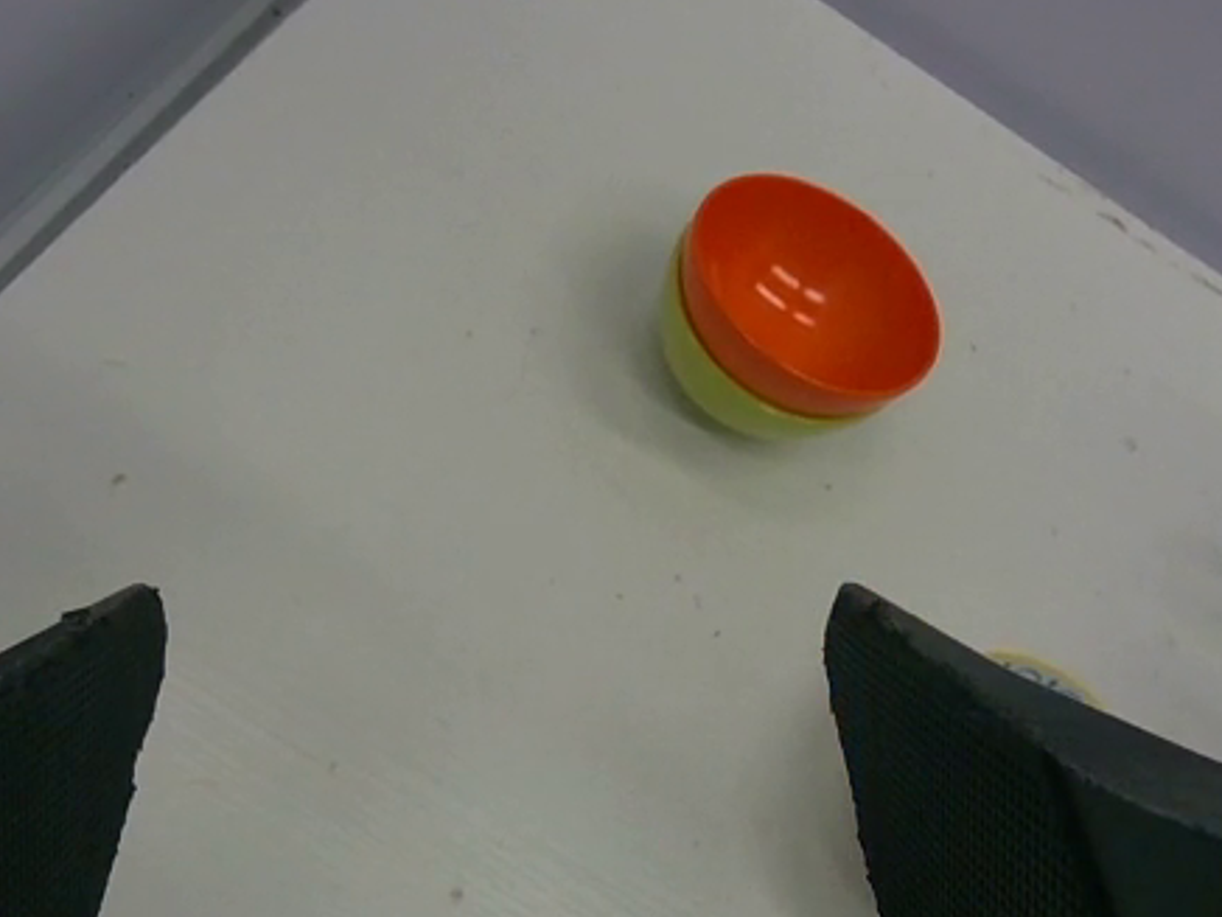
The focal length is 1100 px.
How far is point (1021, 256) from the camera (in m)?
0.594
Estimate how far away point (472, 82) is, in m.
0.526
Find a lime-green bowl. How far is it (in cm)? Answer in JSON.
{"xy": [727, 402], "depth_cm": 43.8}
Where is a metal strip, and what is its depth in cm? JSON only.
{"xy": [60, 200], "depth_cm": 45.1}
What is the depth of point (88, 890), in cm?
12.6
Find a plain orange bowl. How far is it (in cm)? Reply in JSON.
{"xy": [808, 298], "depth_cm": 47.2}
